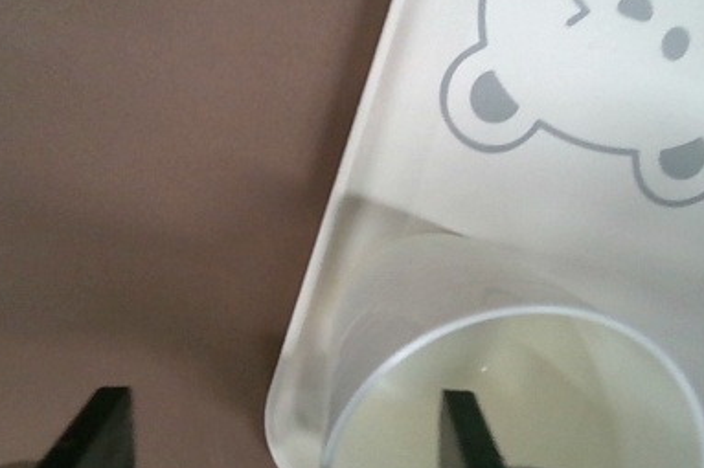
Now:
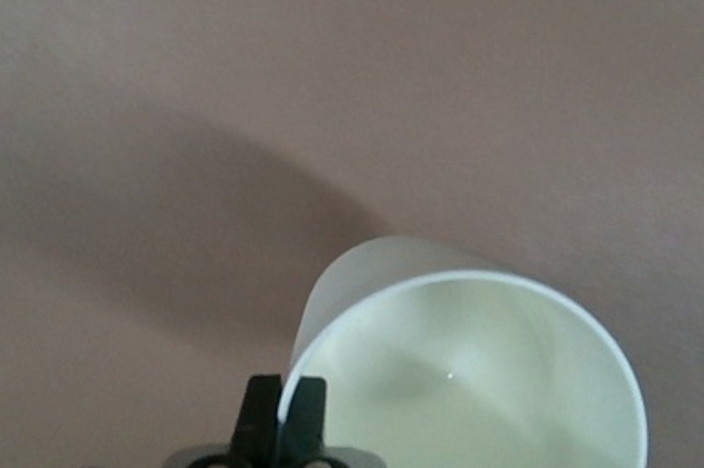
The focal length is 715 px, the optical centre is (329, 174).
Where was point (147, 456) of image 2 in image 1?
out of view
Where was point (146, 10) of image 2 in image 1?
out of view
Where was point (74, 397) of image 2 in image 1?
out of view
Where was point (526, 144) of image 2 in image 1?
out of view
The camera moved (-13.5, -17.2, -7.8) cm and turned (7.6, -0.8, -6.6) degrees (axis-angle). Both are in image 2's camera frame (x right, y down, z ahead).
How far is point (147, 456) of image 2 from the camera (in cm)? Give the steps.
In image 1: out of view, so can't triangulate
Depth ≈ 26.5 cm
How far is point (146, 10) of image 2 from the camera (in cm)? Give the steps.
In image 1: out of view, so can't triangulate
Depth ≈ 25.2 cm
